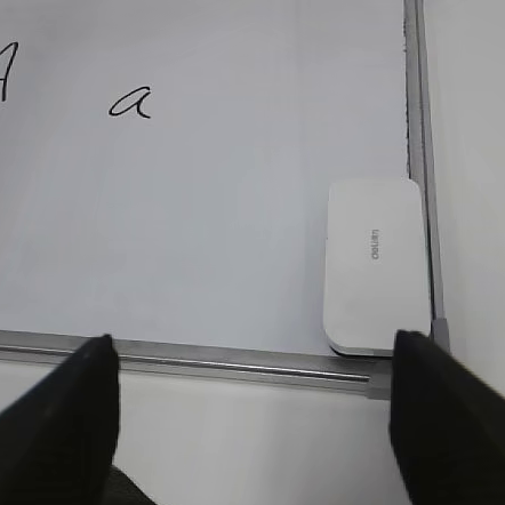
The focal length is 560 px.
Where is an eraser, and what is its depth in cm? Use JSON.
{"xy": [375, 266], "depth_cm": 34.7}
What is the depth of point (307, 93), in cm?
49.8
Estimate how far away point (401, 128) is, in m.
0.46
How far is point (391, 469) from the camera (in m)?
0.32
